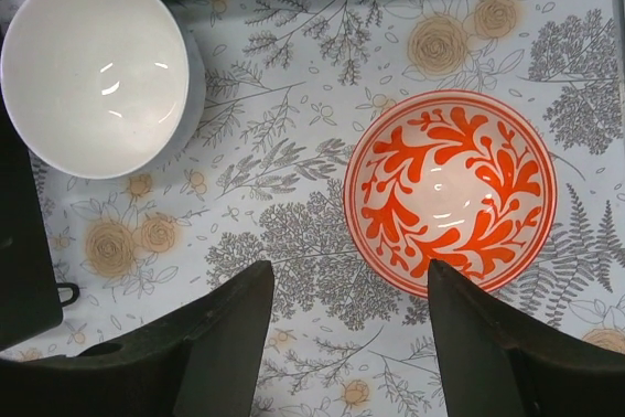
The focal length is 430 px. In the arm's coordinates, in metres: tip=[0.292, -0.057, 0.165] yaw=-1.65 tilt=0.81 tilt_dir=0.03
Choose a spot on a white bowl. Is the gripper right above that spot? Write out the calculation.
White bowl: pixel (101, 71)
Going straight down, the gripper lands at: (371, 235)
Offset right in the image ≈ -0.194 m
Offset up in the image ≈ 0.109 m
Image right, in the arm's axes = (cos(yaw), sin(yaw)) = (cos(-1.65), sin(-1.65)) = (-0.079, -0.997)
Image up, in the arm's axes = (-sin(yaw), cos(yaw)) = (0.997, -0.079)
Move = offset right × image right + offset up × image up = -0.194 × (-0.079, -0.997) + 0.109 × (0.997, -0.079) = (0.124, 0.185) m
New position = tip + move = (0.292, -0.057) + (0.124, 0.185) = (0.416, 0.128) m
Distance to move = √(0.124² + 0.185²) = 0.223 m
Lined up (within 0.02 m)? 0.223 ≥ 0.02, so no
